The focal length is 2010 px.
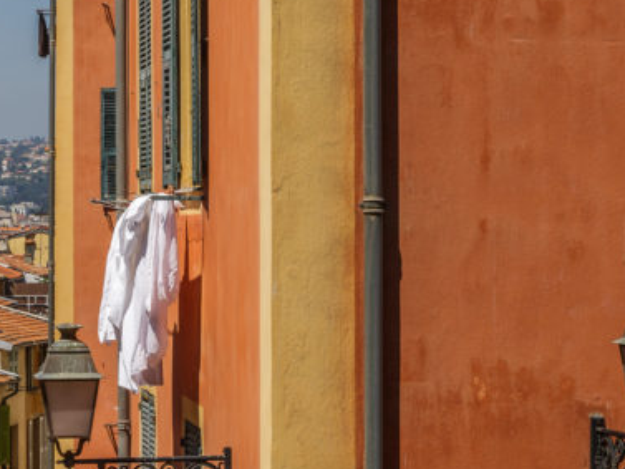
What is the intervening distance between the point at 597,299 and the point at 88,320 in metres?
12.3

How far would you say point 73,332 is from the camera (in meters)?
9.00

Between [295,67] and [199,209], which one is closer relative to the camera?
[295,67]

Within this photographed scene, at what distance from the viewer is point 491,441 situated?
816 cm

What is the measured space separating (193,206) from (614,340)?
2.95 meters

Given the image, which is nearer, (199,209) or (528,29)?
(528,29)

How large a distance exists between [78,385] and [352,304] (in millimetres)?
1325

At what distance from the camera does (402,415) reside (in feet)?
26.5

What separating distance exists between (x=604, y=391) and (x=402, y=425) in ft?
2.78

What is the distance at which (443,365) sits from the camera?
26.6ft

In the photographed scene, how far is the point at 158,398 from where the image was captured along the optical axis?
1203 centimetres

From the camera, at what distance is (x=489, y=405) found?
8.15 meters

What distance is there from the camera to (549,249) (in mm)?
8213

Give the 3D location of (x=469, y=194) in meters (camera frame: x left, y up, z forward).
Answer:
(-0.63, 0.16, 8.14)

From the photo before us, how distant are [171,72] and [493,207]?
3238mm

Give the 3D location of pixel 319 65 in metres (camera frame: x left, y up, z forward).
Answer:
(-0.03, 0.67, 7.98)

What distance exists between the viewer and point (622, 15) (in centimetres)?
830

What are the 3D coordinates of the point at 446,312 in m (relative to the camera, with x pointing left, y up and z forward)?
(-0.54, -0.31, 8.11)

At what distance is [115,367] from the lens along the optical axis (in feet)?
61.7

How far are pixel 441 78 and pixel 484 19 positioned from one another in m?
0.30

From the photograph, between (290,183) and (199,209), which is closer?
(290,183)
